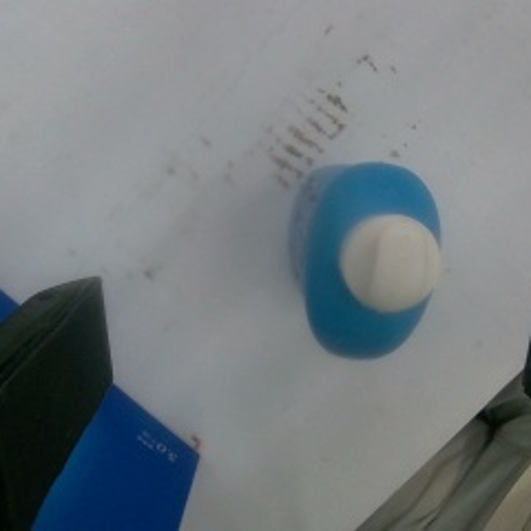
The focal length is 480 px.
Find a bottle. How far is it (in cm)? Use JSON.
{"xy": [363, 242], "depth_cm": 15.4}
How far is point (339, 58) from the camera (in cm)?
32.8
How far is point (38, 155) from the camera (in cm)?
33.8
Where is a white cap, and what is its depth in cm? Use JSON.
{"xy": [390, 255], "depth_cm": 14.9}
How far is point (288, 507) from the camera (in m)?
0.38
